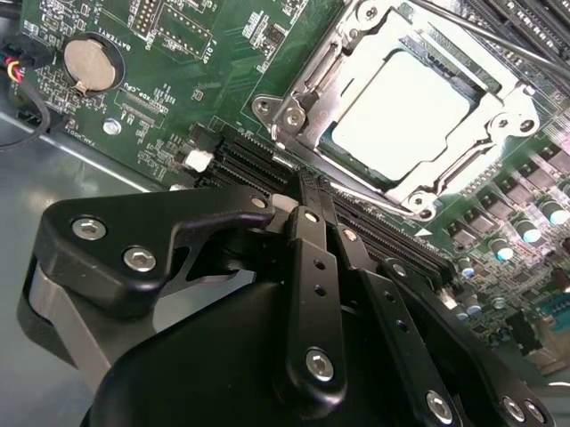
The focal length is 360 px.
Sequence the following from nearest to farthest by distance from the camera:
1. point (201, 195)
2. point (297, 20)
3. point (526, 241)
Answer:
point (201, 195)
point (297, 20)
point (526, 241)

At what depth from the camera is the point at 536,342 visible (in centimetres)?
19.4

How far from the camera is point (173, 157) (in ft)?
0.543

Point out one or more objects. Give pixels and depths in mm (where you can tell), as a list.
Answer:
- thin wire lever (511, 44)
- silvery cpu cover (298, 105): 140 mm
- coin battery (87, 62): 136 mm

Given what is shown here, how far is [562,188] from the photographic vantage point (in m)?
0.160

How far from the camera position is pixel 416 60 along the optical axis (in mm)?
125

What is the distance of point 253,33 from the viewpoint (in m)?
0.132

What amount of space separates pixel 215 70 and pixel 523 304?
0.213 meters

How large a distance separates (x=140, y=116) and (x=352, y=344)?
130 millimetres

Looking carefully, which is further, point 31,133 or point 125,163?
point 125,163

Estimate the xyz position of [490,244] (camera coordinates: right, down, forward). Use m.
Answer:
(0.107, 0.017, 0.182)

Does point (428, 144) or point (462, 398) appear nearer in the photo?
point (462, 398)

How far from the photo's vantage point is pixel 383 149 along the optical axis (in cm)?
14.7

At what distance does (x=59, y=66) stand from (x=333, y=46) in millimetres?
112

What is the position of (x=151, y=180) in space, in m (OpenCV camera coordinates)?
(-0.065, -0.016, 0.174)

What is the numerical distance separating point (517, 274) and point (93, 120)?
230 millimetres

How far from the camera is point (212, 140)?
142 millimetres

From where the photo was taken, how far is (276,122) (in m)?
0.147
